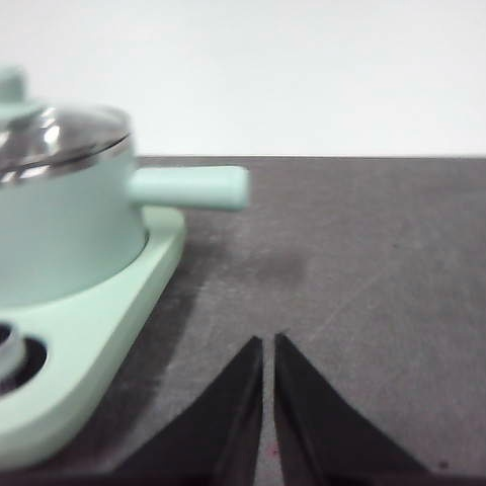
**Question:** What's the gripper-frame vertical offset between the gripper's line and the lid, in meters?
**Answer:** 0.031 m up

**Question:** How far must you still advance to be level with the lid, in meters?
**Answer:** about 0.194 m

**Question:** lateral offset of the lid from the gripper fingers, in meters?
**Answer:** 0.163 m to the left

